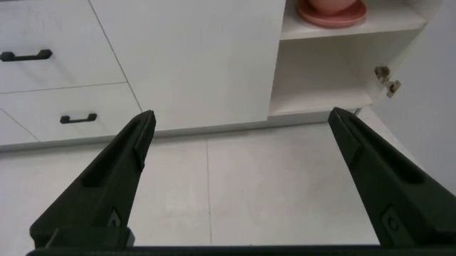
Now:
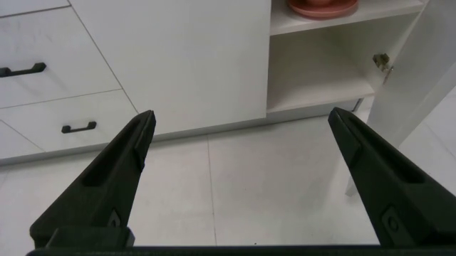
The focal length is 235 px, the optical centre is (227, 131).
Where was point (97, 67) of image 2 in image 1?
[105, 58]
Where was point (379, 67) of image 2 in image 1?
[379, 79]
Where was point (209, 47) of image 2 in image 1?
[220, 47]
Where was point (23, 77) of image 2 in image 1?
[26, 63]
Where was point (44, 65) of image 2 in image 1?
[50, 53]
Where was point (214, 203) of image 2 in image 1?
[211, 203]
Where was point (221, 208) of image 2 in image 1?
[218, 208]
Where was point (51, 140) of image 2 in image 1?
[48, 130]
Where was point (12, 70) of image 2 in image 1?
[16, 55]
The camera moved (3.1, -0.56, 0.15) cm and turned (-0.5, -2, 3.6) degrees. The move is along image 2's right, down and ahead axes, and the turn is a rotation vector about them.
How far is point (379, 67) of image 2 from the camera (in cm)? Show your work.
Match in image 1: (379, 79)
Lens distortion: small
Corrected for the turn = (379, 79) rotated by (0.5, 2, -3.6) degrees = (387, 66)
Disparity in x = 387 - 379 = 8 px, too small to triangulate
Estimated depth ≈ 72.7 cm
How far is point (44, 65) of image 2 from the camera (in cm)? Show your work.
Match in image 1: (50, 53)
Lens distortion: small
Corrected for the turn = (50, 53) rotated by (0.5, 2, -3.6) degrees = (58, 64)
Disparity in x = 58 - 44 = 14 px
Pixels from centre = 58 - 227 = -169 px
Depth = (focal length · move right - pixels from centre · move ahead) / disparity = (235 · 3.1 - (-169) · 0.15) / 14 = (728.5 - (-25.35)) / 14 = 753.85 / 14 = 53.8 cm
